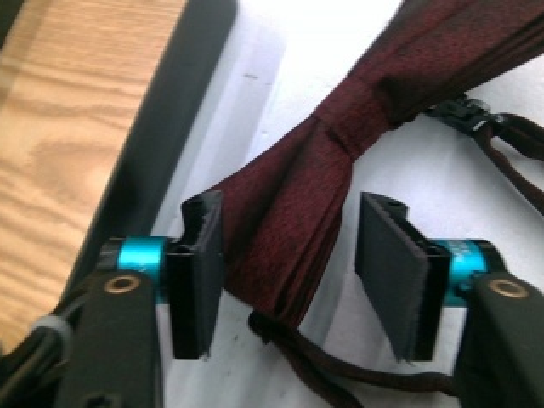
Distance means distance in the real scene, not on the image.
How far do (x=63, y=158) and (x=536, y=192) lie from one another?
6.13 inches

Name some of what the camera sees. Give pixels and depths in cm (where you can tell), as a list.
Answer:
- wooden tray [21, 162]: 13.8 cm
- dark red bow tie [294, 191]

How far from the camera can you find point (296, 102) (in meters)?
0.134

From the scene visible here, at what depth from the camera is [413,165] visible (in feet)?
0.398

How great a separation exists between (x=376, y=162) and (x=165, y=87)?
0.237 ft

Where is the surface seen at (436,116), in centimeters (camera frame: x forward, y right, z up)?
(12.0, 5.2, 2.8)

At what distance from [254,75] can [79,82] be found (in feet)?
0.230

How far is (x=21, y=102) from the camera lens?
145mm

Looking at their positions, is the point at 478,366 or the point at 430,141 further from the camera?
the point at 430,141

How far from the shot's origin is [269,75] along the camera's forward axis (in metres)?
0.139

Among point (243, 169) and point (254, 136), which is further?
point (254, 136)

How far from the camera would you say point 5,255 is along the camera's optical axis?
130 mm

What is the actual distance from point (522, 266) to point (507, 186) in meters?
0.024

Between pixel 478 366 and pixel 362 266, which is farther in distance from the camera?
pixel 362 266

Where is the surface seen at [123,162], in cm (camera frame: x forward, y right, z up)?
(10.5, -4.3, 1.2)

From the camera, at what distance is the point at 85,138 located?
0.445 ft

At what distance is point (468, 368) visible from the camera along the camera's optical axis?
0.068m

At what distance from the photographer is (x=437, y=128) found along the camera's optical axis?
123 millimetres
